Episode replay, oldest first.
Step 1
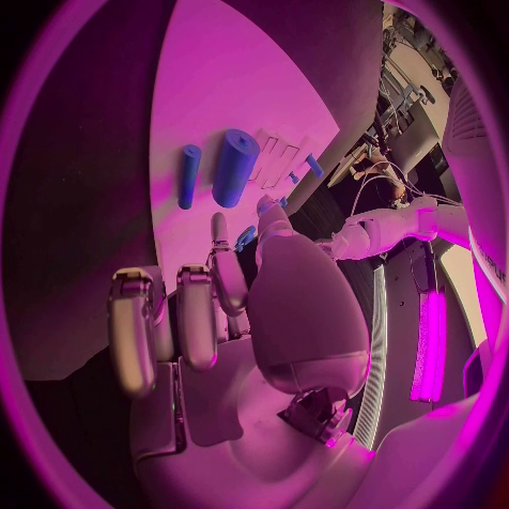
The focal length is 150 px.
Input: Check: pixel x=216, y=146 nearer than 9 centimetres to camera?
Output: no
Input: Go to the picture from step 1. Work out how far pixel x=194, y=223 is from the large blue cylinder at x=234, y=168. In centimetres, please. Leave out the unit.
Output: 10.1
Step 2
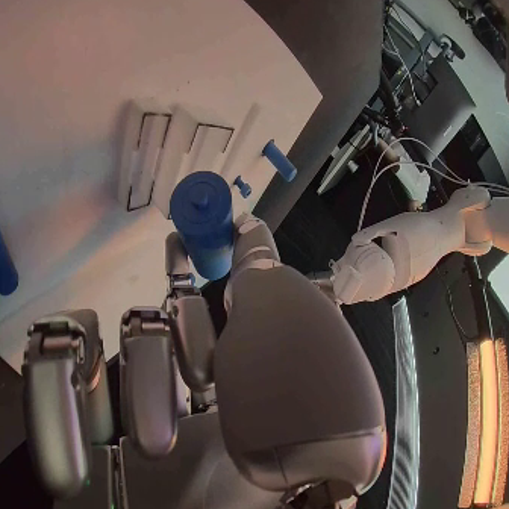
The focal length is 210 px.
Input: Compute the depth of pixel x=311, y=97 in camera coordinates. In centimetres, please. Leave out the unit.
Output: 24.4
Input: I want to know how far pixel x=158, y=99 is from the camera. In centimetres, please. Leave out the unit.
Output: 9.4
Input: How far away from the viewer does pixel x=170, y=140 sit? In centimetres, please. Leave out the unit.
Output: 10.5
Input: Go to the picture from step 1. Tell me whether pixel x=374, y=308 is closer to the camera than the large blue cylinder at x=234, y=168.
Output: no
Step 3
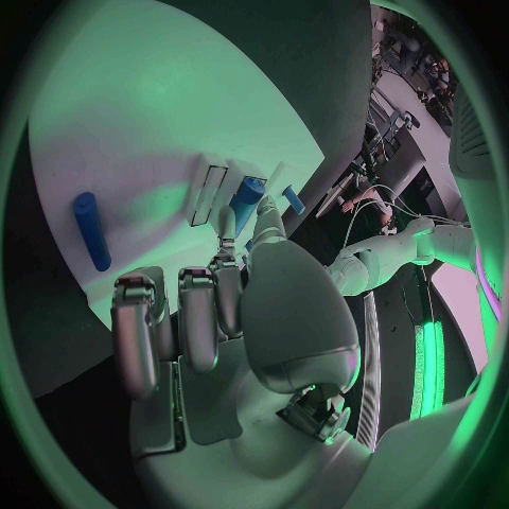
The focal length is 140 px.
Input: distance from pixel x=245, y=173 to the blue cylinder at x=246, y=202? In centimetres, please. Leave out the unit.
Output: 2.2
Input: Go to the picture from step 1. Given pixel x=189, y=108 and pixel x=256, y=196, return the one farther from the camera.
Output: pixel x=256, y=196
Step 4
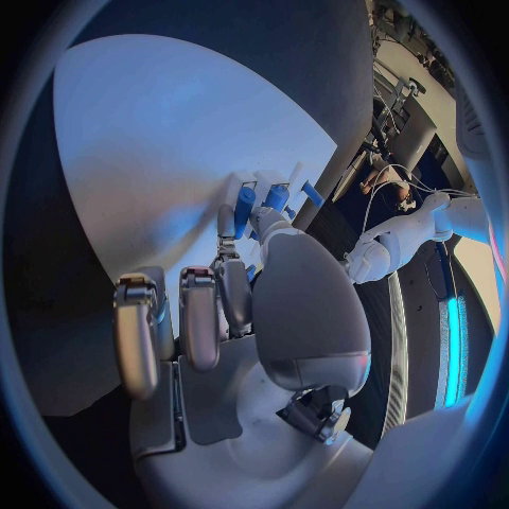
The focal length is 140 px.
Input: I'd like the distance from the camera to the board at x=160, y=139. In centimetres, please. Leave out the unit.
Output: 5.6
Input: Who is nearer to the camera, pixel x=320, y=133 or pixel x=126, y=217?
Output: pixel x=126, y=217
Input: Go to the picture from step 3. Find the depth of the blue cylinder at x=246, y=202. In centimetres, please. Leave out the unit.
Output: 12.9
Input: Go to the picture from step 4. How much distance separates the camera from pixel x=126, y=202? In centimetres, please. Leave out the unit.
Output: 6.1
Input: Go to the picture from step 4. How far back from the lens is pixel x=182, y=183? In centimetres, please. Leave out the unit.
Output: 8.3
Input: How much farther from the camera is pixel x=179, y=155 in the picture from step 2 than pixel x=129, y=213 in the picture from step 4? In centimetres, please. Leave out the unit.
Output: 5.0
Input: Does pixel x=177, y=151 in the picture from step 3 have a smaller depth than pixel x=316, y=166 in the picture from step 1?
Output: yes
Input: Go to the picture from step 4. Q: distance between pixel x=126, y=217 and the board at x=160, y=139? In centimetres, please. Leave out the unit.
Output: 4.2
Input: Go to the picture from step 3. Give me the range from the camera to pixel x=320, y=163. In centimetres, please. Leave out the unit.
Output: 26.5
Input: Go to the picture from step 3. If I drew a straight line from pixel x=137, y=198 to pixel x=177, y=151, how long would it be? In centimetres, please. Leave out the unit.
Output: 3.9
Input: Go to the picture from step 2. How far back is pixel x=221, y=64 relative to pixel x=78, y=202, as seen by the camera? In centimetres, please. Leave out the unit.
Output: 2.5
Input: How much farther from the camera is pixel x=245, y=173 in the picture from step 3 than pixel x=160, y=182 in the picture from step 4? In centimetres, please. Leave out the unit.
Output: 4.4
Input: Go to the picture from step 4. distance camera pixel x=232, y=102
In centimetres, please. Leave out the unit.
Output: 6.8
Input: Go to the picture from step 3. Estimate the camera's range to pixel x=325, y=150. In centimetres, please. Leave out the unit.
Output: 23.9
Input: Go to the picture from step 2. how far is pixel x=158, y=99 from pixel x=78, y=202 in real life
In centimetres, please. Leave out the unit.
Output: 6.5
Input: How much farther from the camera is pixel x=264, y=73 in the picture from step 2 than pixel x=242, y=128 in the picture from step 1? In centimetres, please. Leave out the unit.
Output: 3.2
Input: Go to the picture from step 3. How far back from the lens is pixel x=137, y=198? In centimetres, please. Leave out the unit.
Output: 7.8
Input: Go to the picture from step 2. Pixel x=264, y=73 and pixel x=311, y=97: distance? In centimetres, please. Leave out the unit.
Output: 12.7
